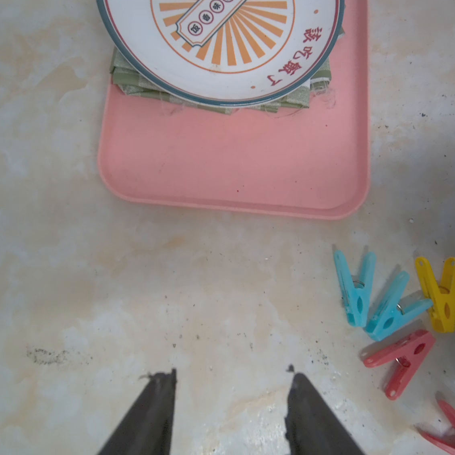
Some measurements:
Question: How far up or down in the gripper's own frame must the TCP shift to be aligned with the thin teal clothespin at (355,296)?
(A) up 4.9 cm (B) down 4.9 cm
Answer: (B)

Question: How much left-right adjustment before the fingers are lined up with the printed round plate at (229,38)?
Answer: right 0.8 cm

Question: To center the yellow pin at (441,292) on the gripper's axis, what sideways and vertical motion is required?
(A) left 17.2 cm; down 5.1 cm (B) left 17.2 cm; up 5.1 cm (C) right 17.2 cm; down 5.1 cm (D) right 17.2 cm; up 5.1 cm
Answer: (C)

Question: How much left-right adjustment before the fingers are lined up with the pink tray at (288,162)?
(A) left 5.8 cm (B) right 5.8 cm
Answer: (B)

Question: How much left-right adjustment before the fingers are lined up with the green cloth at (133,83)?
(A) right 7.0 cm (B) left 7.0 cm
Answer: (B)

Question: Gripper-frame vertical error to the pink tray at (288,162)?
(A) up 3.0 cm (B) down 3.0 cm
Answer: (A)

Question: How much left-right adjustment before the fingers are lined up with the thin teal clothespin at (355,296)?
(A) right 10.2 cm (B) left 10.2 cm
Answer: (A)

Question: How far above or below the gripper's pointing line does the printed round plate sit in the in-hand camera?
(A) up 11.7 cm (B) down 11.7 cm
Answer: (A)

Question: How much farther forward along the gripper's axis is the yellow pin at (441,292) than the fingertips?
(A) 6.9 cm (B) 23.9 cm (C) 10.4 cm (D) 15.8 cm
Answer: (C)

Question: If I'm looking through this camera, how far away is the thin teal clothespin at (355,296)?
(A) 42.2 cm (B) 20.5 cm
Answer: (B)

